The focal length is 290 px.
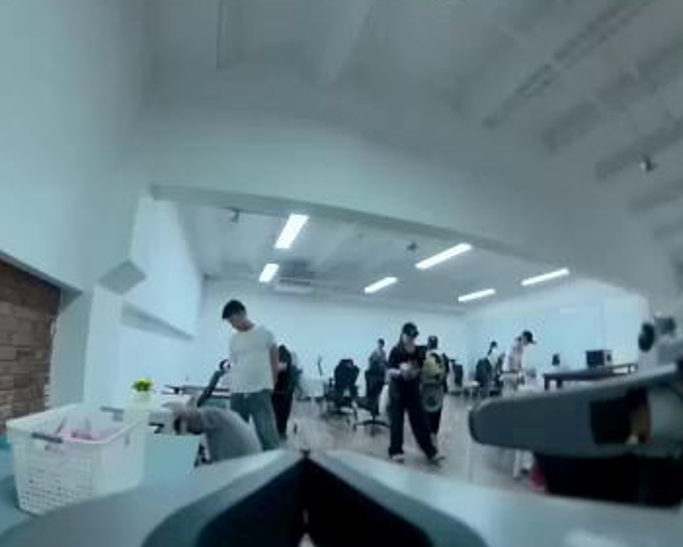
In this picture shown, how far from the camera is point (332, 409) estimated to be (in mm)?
4908

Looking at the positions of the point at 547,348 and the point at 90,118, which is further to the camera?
the point at 547,348

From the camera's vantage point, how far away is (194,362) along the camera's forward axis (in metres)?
5.084

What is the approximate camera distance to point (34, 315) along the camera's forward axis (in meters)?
0.877

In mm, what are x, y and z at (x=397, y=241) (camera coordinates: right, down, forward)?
(840, -490, 4476)

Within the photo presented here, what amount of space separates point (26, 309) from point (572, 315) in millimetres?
7685

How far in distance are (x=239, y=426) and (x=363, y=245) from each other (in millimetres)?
3390

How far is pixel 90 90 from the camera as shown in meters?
0.960

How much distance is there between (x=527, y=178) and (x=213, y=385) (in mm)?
4022

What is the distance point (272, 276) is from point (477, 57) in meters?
4.426

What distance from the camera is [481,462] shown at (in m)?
2.855

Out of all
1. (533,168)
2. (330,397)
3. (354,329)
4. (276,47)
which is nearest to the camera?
(276,47)

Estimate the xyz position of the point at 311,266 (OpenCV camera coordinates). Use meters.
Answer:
(-0.546, -0.131, 5.345)

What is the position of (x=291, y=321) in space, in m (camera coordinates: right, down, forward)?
(-0.902, 0.870, 5.251)

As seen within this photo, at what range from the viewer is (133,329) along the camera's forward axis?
224.1 cm

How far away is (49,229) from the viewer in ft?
2.750

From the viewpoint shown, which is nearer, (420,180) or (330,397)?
(420,180)

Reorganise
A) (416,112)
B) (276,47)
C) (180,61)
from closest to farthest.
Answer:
1. (180,61)
2. (276,47)
3. (416,112)

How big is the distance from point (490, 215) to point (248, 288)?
4.313 meters

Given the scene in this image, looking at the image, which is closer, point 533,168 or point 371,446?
point 533,168

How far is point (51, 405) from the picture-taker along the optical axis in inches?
37.06

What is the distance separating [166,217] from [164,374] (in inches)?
84.30

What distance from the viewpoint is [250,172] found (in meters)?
1.779
